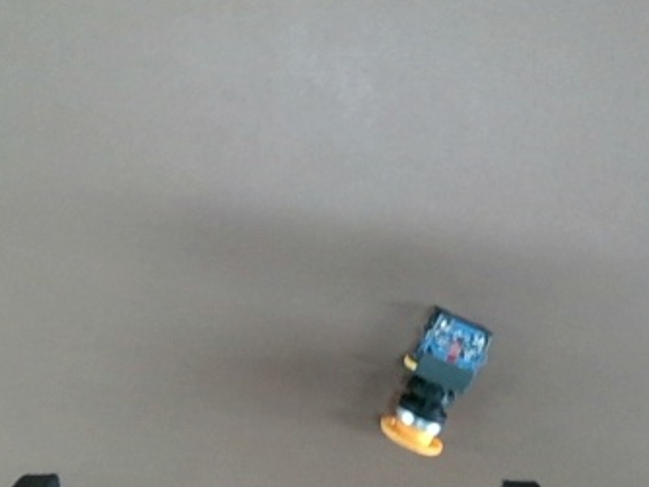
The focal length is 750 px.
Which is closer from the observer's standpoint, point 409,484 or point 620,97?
point 620,97

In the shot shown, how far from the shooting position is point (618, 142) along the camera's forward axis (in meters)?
0.432

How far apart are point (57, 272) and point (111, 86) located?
11.8cm

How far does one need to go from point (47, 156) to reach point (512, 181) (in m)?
0.277

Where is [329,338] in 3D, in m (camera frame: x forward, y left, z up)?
(0.458, -0.003, -0.057)

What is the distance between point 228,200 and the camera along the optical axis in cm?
45.0

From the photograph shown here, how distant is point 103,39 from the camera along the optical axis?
44.2 cm

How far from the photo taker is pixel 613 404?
45.3 centimetres

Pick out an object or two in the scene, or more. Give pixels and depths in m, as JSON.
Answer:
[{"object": "button", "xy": [434, 377], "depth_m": 0.427}]

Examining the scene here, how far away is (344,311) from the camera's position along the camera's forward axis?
1.492ft

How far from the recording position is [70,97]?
0.447m

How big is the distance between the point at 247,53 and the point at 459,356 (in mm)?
213

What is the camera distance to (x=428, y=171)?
1.447 feet

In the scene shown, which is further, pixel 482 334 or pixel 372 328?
pixel 372 328

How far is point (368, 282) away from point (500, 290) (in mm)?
79

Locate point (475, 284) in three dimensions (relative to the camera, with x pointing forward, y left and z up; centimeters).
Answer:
(44.8, -9.0, -2.4)

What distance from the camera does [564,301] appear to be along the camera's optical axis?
17.57 inches

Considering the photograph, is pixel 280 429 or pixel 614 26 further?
pixel 280 429
